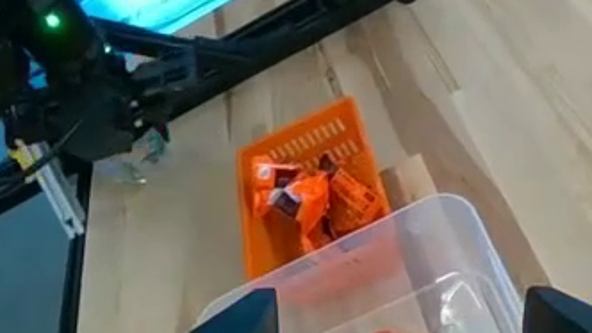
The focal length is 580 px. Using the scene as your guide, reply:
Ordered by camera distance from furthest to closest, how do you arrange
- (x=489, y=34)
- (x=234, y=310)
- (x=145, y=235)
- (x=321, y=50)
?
(x=321, y=50)
(x=145, y=235)
(x=489, y=34)
(x=234, y=310)

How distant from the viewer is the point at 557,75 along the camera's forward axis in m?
0.462

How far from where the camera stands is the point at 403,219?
0.358 m

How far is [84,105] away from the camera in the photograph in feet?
1.703

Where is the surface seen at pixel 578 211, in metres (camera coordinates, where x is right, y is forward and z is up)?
(0.195, 0.380, -0.030)

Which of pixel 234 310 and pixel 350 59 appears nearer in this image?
pixel 234 310

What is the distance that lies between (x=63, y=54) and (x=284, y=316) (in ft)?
0.906

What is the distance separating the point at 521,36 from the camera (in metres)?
0.509

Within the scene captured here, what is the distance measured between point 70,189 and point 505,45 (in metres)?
0.488

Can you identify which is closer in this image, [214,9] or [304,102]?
[304,102]

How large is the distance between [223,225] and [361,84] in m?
0.190

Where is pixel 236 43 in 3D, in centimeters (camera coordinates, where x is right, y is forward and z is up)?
(-6.3, 66.0, 13.4)

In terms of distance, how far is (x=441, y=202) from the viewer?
1.135 feet

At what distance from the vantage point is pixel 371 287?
42.1cm

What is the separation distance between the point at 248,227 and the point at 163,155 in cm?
25.1

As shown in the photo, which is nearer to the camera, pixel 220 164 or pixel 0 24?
pixel 0 24

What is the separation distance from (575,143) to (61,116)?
0.424 metres

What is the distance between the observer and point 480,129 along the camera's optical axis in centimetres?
46.7

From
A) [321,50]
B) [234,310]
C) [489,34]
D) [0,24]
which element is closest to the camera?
[234,310]

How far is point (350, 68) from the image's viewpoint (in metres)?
0.597

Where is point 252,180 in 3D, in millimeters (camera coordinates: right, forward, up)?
(-33, 467, -12)

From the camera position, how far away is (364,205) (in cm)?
44.9

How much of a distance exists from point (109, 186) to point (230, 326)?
624 millimetres
